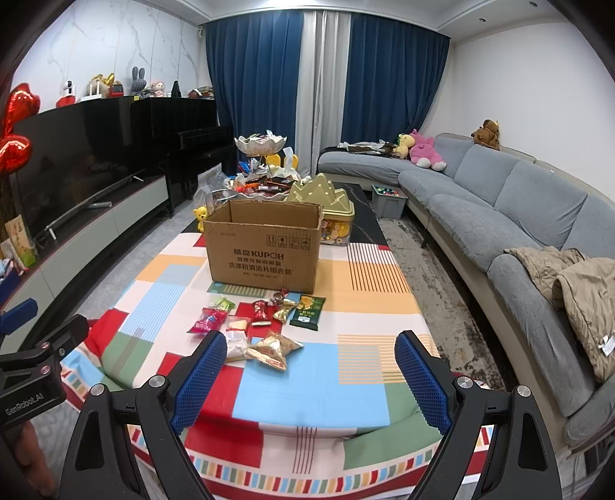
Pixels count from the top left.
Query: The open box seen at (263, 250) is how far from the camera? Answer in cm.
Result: around 45.5 cm
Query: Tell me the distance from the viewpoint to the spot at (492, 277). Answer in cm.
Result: around 76.1 cm
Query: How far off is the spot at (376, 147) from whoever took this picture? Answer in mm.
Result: around 2213 mm
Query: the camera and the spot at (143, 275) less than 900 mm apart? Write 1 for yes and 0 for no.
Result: 1
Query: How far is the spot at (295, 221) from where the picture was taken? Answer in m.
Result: around 0.573 m
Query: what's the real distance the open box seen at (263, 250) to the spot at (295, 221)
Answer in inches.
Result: around 6.0 in
